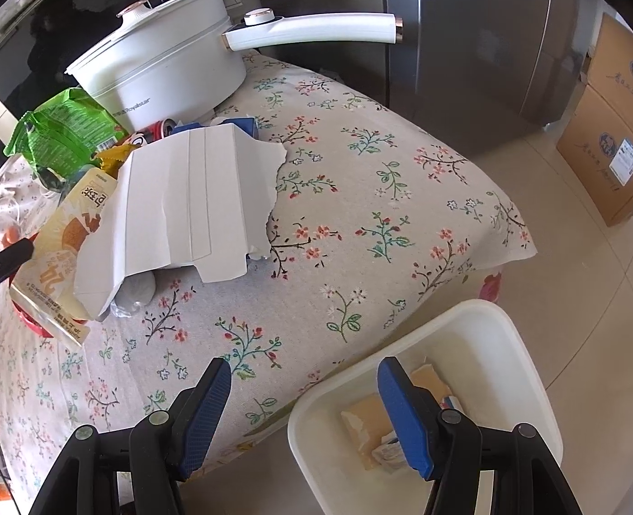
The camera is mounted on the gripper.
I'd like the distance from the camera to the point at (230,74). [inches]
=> Around 11.9 in.
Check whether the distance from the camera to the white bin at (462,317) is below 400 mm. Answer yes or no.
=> yes
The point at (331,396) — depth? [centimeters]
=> 21.1 cm or so.
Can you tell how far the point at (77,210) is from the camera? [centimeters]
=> About 17.6 cm.
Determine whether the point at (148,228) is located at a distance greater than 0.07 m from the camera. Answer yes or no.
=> yes
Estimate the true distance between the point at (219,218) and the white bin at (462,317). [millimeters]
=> Straight line: 216 mm.
